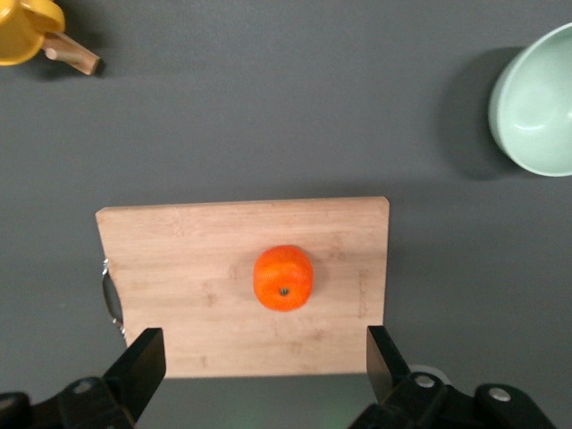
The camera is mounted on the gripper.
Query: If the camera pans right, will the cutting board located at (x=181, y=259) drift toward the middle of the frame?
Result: No.
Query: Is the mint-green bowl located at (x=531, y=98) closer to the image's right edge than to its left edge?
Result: Yes.
